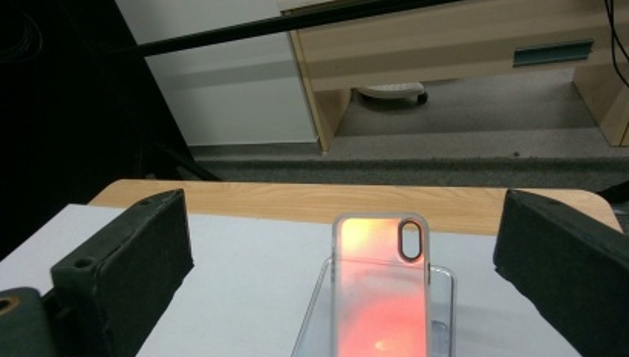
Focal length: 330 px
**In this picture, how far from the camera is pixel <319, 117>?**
156.2 centimetres

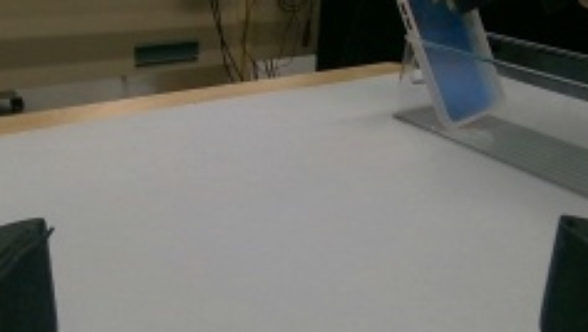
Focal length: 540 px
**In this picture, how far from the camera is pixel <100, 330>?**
21.6 centimetres

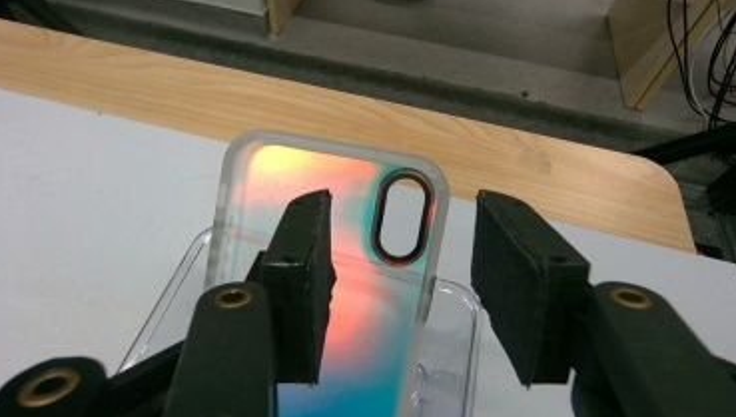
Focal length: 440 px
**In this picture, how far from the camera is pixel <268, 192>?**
14.2 centimetres

